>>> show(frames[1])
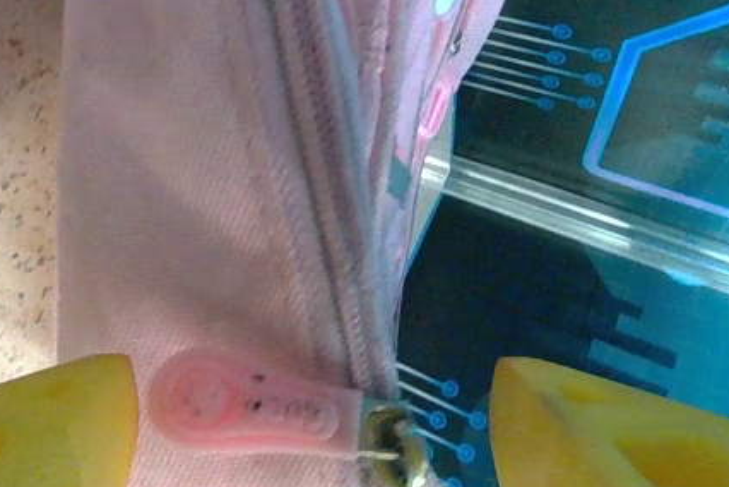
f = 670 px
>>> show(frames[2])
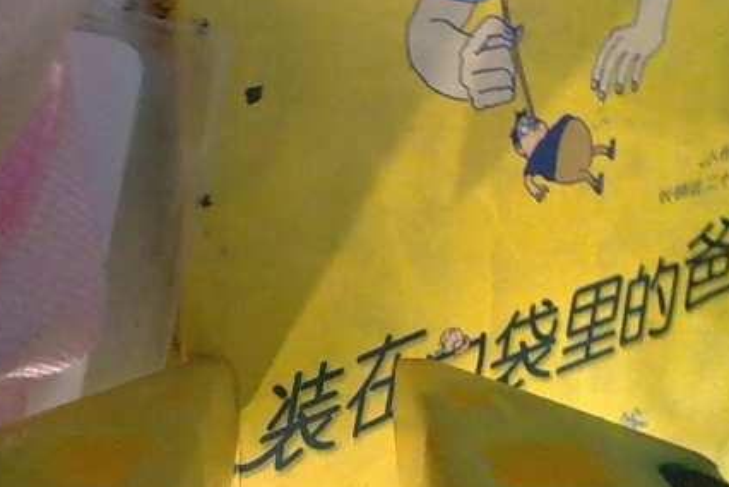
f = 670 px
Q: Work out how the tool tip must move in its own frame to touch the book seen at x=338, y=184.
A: 0.003 m to the right, 0.025 m up, 0.014 m forward
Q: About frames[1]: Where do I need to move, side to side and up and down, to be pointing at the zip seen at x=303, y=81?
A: 0.002 m to the left, 0.038 m up
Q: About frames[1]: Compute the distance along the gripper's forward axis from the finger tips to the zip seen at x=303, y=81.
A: 0.023 m
